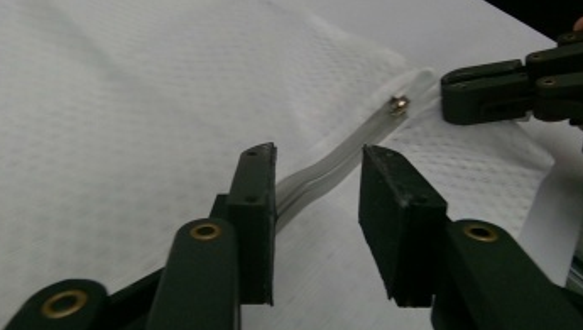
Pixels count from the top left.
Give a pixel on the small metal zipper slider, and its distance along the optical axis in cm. column 399, row 104, 23 cm
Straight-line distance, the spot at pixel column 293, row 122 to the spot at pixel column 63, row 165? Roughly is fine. ~11 cm
